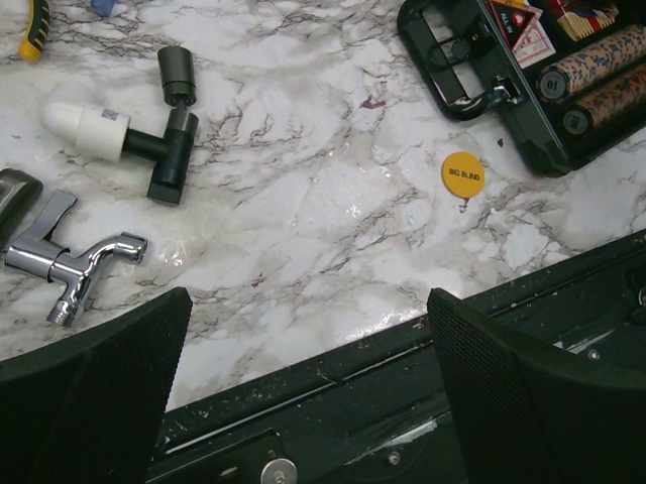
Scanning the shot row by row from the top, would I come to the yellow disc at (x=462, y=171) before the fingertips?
Yes.
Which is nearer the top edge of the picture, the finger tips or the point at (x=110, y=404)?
The finger tips are nearer the top of the picture than the point at (x=110, y=404).
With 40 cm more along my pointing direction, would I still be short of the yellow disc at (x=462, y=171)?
No
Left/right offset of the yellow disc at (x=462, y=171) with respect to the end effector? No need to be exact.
Probably 14 cm to the right.
